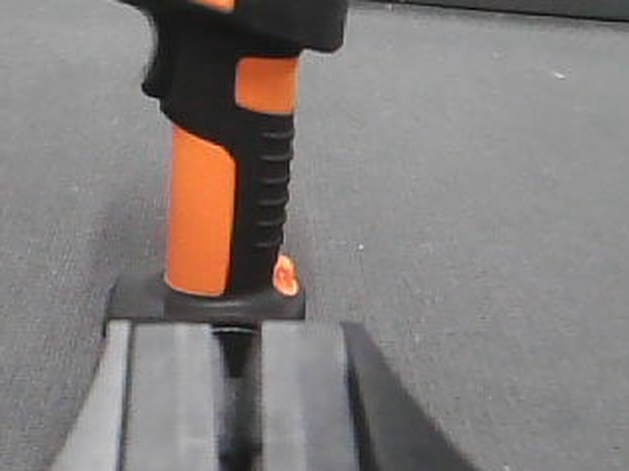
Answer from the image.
**what's the real distance point (18, 182) to point (244, 66)
In cm, please. Tell me briefly.**
Approximately 22.1 cm.

**distance camera point (294, 380)
In cm, please. Tell me briefly.**
Looks like 10.4 cm.

**how far away is point (260, 88) from point (294, 380)
In cm, please. Tell me briefly.**
Estimated: 25.1 cm.

**Identify whichever of point (18, 182) and point (244, 66) lies farther from the camera. Tell me briefly.**
Farther: point (18, 182)

